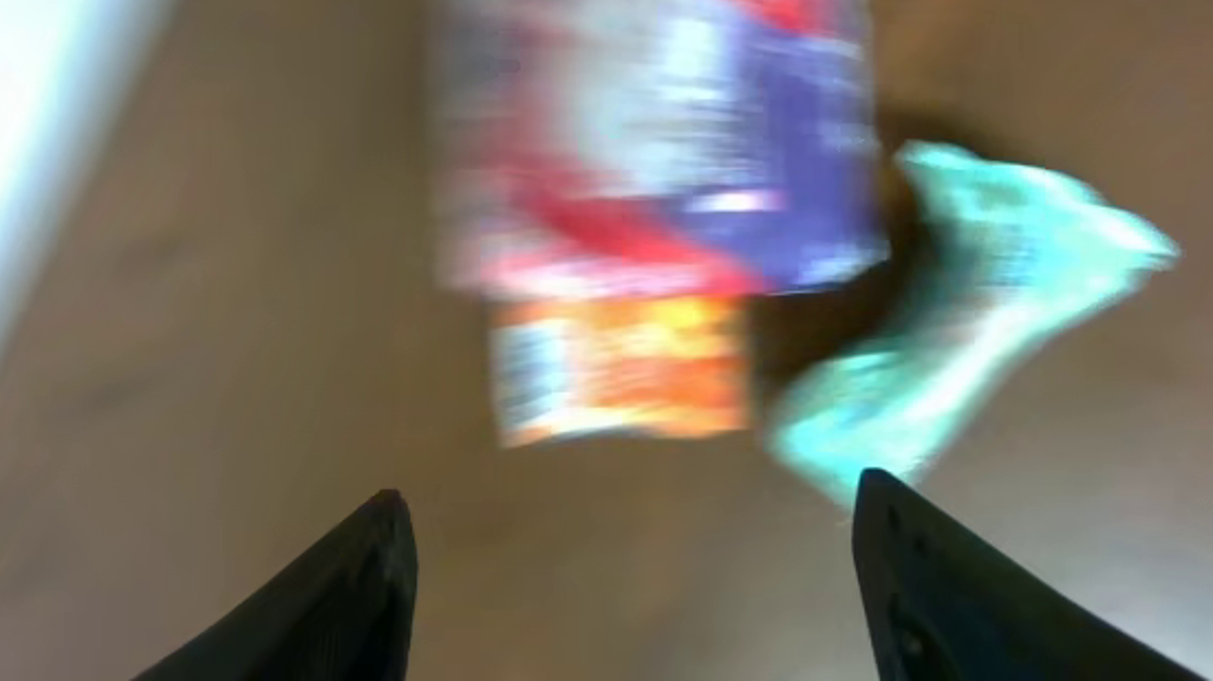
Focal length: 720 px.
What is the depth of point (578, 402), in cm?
23.6
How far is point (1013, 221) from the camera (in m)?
0.214
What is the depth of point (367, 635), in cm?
8.0
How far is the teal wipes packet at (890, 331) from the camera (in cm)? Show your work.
Real span ≈ 12.5 cm
Endpoints: (770, 434), (1070, 178)
Apparent span = sqrt((1070 - 770)^2 + (434 - 178)^2) = 394 px
Depth = focal length * real span / apparent span = 720 * 12.5 / 394 = 22.8 cm
